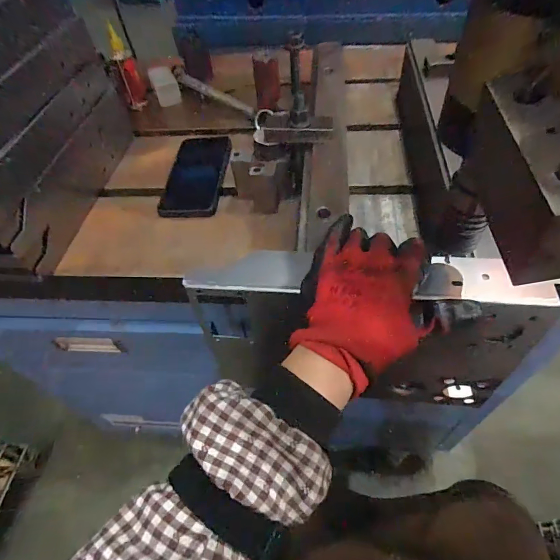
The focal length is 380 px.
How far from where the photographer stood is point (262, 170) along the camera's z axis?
457mm

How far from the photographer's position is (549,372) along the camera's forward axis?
101.5 centimetres

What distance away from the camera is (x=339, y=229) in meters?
0.332

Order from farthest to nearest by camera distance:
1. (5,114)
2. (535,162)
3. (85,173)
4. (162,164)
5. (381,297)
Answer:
1. (162,164)
2. (85,173)
3. (5,114)
4. (381,297)
5. (535,162)

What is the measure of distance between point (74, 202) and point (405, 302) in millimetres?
434

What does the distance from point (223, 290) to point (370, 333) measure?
13.3 cm

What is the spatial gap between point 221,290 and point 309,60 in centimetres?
46.8

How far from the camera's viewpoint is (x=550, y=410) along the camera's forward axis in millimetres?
995

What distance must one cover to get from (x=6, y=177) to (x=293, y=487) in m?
0.401

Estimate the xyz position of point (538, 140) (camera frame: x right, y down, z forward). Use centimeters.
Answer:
(9.0, -4.9, 13.2)

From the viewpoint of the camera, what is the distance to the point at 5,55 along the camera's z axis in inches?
15.08

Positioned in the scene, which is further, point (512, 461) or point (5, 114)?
point (512, 461)

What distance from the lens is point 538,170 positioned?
12.7cm

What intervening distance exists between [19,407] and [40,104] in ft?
5.046

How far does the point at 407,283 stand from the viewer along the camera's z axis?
0.904 feet

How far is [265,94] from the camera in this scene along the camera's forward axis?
0.601 metres

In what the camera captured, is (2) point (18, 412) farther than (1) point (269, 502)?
Yes

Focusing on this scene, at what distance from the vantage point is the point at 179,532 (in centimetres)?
20.1

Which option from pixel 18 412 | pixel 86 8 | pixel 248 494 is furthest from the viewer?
pixel 18 412

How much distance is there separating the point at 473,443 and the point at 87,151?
1113 millimetres

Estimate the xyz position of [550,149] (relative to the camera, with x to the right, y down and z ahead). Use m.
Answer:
(0.092, -0.044, 0.129)

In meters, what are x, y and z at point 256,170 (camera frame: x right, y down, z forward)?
(-0.028, -0.132, 0.457)

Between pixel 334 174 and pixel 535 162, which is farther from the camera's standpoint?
pixel 334 174
